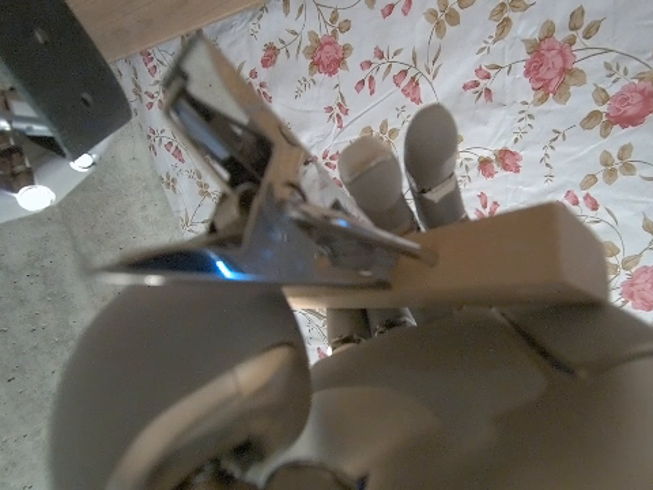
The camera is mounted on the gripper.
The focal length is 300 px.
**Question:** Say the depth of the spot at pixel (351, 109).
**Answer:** 53.7 centimeters

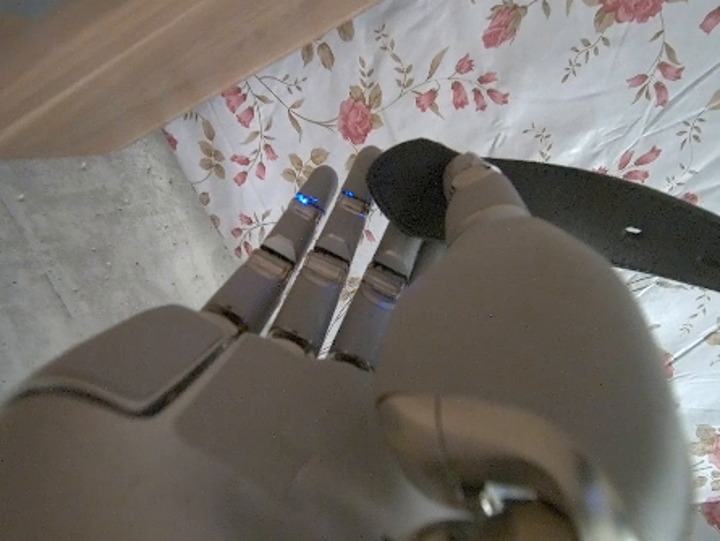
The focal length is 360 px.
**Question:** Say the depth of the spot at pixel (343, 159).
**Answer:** 47.9 centimeters

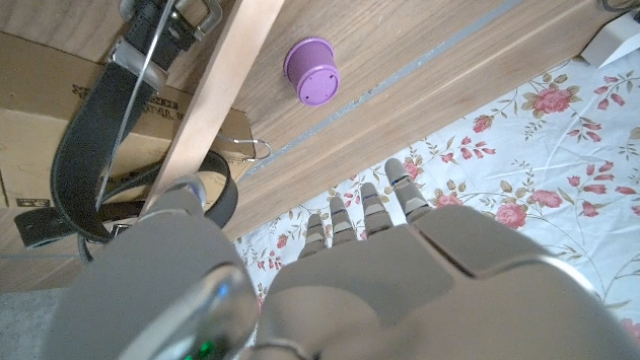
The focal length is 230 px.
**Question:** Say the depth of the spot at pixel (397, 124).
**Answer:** 47.9 centimeters

